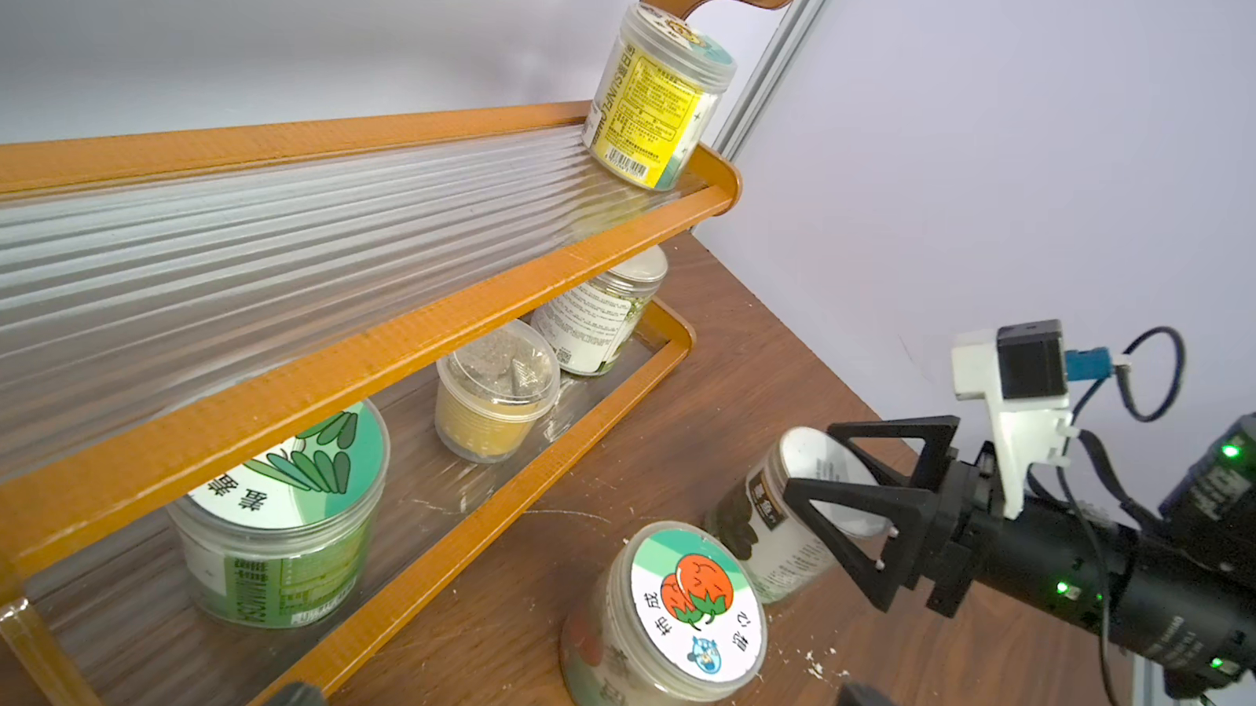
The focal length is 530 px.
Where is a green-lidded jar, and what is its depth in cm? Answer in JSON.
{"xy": [275, 528], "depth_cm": 19.9}
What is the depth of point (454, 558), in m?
0.296
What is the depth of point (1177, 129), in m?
0.481
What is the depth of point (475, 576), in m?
0.320
